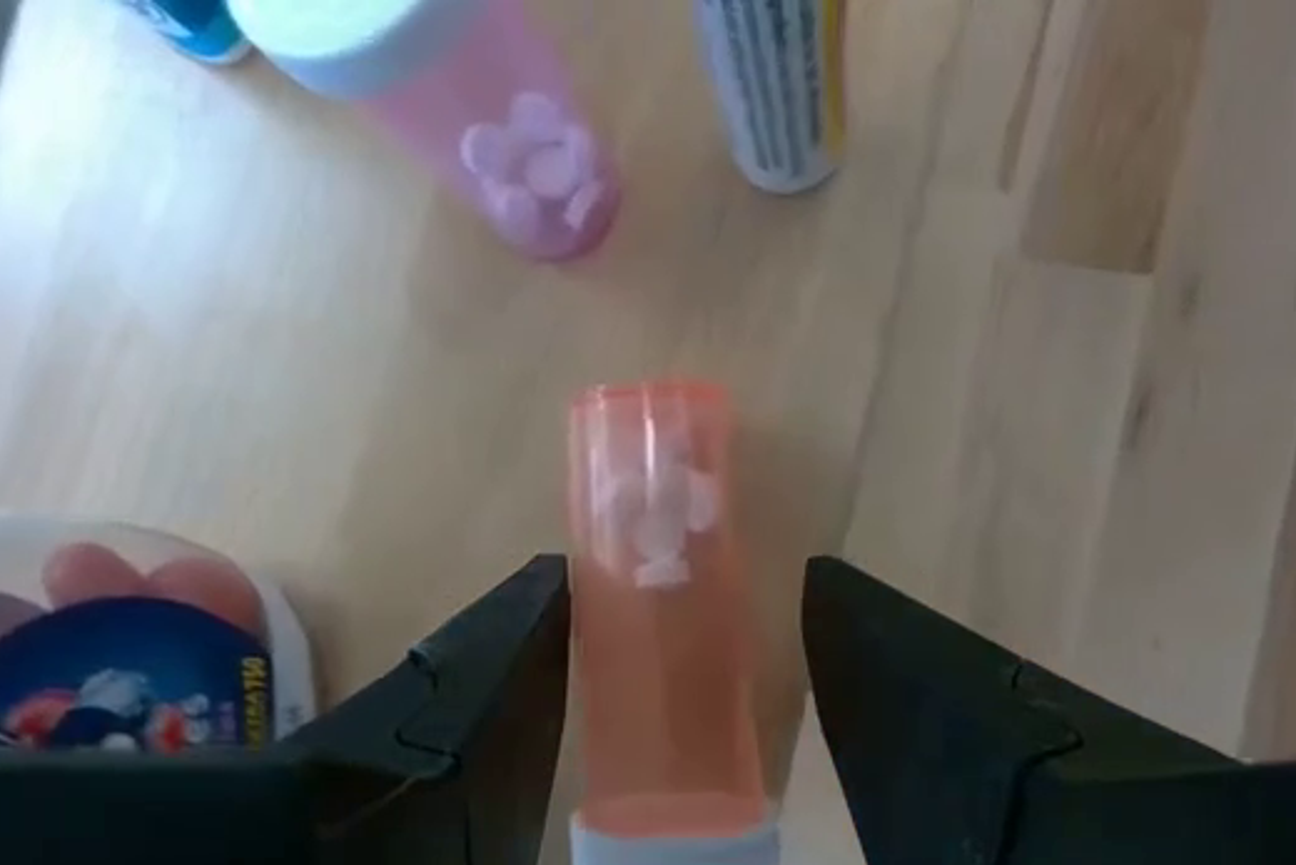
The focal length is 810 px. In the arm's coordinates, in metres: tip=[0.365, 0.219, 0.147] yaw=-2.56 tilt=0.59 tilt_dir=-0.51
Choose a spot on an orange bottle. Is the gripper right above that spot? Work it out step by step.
Orange bottle: at (661, 621)
Going straight down, the gripper lands at: (702, 596)
Gap right in the image ≈ -0.004 m
Gap up in the image ≈ -0.004 m
Image right, in the arm's axes = (cos(yaw), sin(yaw)) = (cos(-2.56), sin(-2.56)) = (-0.836, -0.549)
Image up, in the arm's axes = (-sin(yaw), cos(yaw)) = (0.549, -0.836)
Move = gap right × image right + gap up × image up = -0.004 × (-0.836, -0.549) + (-0.004) × (0.549, -0.836) = (0.001, 0.006) m
Target = tip + move = (0.365, 0.219) + (0.001, 0.006) = (0.366, 0.225) m
Distance to move = √(0.001² + 0.006²) = 0.006 m
Lined up (within 0.02 m)? 0.006 < 0.02, so yes
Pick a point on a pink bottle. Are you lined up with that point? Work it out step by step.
Pink bottle: at (479, 113)
Going straight down, the gripper lands at: (702, 596)
Gap right in the image ≈ -0.019 m
Gap up in the image ≈ 0.055 m
Image right, in the arm's axes = (cos(yaw), sin(yaw)) = (cos(-2.56), sin(-2.56)) = (-0.836, -0.549)
Image up, in the arm's axes = (-sin(yaw), cos(yaw)) = (0.549, -0.836)
Move = gap right × image right + gap up × image up = -0.019 × (-0.836, -0.549) + 0.055 × (0.549, -0.836) = (0.046, -0.036) m
Target = tip + move = (0.365, 0.219) + (0.046, -0.036) = (0.411, 0.183) m
Distance to move = √(0.046² + (-0.036)²) = 0.058 m
Lined up (within 0.02 m)? 0.058 ≥ 0.02, so no
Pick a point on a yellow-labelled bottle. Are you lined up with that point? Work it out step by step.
Yellow-labelled bottle: at (773, 90)
Going straight down, the gripper lands at: (702, 596)
Gap right in the image ≈ 0.015 m
Gap up in the image ≈ 0.057 m
Image right, in the arm's axes = (cos(yaw), sin(yaw)) = (cos(-2.56), sin(-2.56)) = (-0.836, -0.549)
Image up, in the arm's axes = (-sin(yaw), cos(yaw)) = (0.549, -0.836)
Move = gap right × image right + gap up × image up = 0.015 × (-0.836, -0.549) + 0.057 × (0.549, -0.836) = (0.019, -0.056) m
Target = tip + move = (0.365, 0.219) + (0.019, -0.056) = (0.384, 0.163) m
Distance to move = √(0.019² + (-0.056)²) = 0.059 m
Lined up (within 0.02 m)? 0.059 ≥ 0.02, so no
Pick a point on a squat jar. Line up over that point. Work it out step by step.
Squat jar: at (63, 634)
Going straight down, the gripper lands at: (702, 596)
Gap right in the image ≈ -0.060 m
Gap up in the image ≈ -0.005 m
Image right, in the arm's axes = (cos(yaw), sin(yaw)) = (cos(-2.56), sin(-2.56)) = (-0.836, -0.549)
Image up, in the arm's axes = (-sin(yaw), cos(yaw)) = (0.549, -0.836)
Move = gap right × image right + gap up × image up = -0.060 × (-0.836, -0.549) + (-0.005) × (0.549, -0.836) = (0.047, 0.037) m
Target = tip + move = (0.365, 0.219) + (0.047, 0.037) = (0.412, 0.256) m
Distance to move = √(0.047² + 0.037²) = 0.060 m
Lined up already (within 0.02 m)? 0.060 ≥ 0.02, so no
